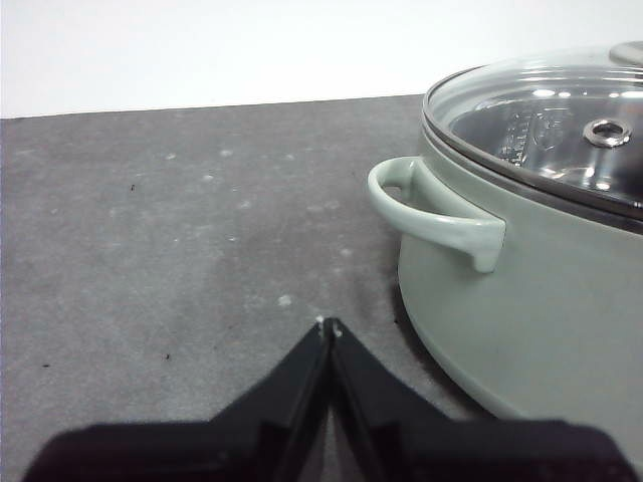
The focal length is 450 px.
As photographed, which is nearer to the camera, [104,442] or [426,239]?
[104,442]

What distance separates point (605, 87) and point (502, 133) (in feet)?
0.262

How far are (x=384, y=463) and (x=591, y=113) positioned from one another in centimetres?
33.8

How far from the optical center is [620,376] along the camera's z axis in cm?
16.6

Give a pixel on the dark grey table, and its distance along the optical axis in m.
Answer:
(180, 231), 0.407 m

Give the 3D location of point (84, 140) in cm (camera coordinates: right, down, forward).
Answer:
(-32.0, -13.4, 60.2)

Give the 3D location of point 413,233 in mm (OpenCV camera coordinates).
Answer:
(35, -3, 191)

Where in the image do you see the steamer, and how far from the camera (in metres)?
[532,290], 0.181 metres

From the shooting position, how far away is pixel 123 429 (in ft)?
0.186

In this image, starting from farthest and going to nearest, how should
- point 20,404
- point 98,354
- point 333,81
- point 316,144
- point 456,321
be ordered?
point 333,81
point 316,144
point 98,354
point 20,404
point 456,321

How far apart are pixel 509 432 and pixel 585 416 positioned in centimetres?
15.8

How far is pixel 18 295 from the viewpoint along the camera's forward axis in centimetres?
33.7

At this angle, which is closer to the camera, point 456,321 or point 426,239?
point 426,239

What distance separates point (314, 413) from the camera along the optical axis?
10.0cm

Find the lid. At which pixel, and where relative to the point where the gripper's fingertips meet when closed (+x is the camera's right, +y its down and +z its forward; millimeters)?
[548,115], offset (155, -116, 191)

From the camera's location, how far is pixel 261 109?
2.281ft

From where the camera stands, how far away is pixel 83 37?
63.8 centimetres

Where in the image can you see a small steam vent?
(607, 131)

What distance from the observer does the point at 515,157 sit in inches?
12.84

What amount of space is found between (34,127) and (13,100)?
62 millimetres

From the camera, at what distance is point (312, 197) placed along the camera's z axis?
45.8cm
